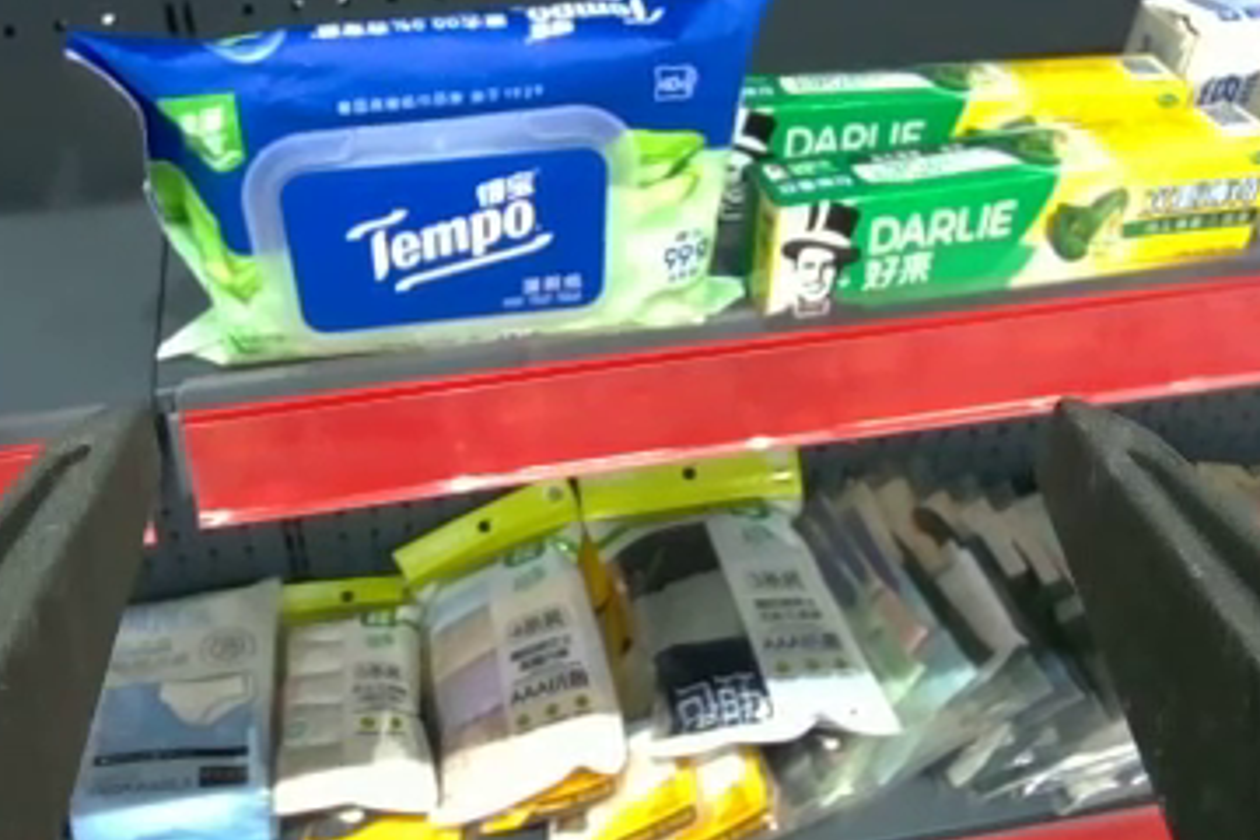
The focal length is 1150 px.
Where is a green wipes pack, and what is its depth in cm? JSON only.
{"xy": [442, 176], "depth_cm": 27.5}
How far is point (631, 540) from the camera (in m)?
0.726
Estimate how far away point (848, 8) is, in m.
0.519
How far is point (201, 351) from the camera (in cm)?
31.4
